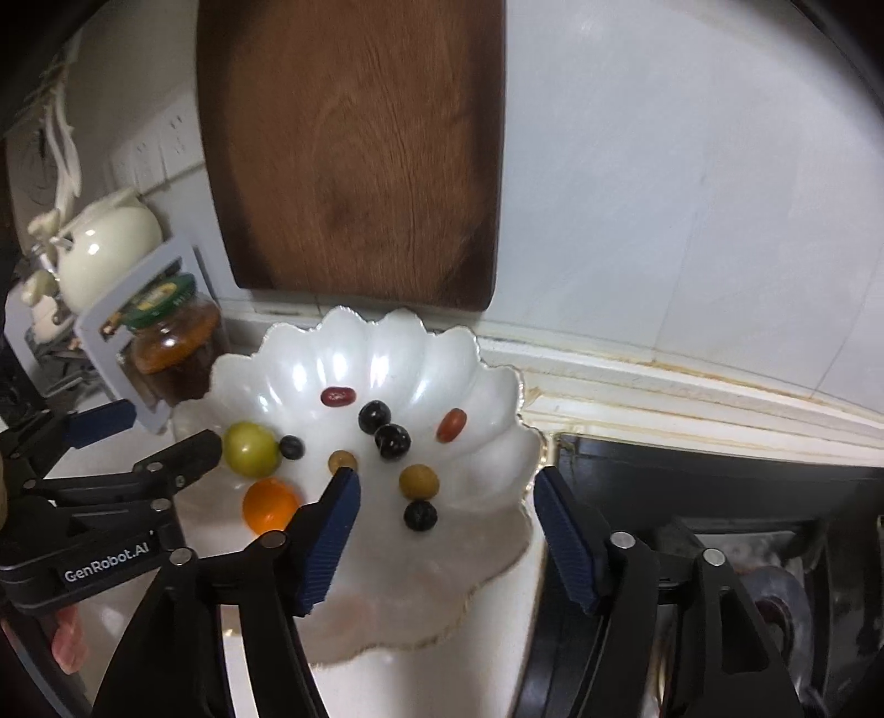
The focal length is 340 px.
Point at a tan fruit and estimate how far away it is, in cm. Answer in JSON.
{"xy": [419, 481], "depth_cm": 22.8}
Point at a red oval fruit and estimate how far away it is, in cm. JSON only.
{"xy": [337, 395], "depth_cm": 29.6}
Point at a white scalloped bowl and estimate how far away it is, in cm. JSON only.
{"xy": [387, 343], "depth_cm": 30.7}
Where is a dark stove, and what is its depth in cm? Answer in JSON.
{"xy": [719, 497], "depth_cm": 21.4}
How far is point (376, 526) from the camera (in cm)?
22.4
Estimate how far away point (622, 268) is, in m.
0.231
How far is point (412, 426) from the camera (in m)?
0.286
